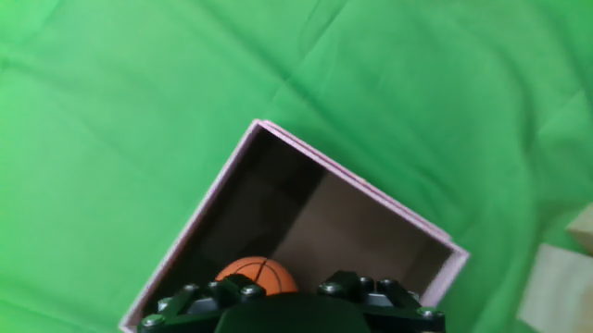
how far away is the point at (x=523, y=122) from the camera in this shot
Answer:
0.316m, roughly.
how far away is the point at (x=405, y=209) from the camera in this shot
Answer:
0.279m, roughly.
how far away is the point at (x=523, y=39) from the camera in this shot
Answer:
0.319m, roughly.
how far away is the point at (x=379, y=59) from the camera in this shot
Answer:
0.319m, roughly.
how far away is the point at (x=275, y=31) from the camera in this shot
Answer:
0.321m, roughly.
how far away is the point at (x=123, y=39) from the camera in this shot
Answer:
0.321m, roughly.
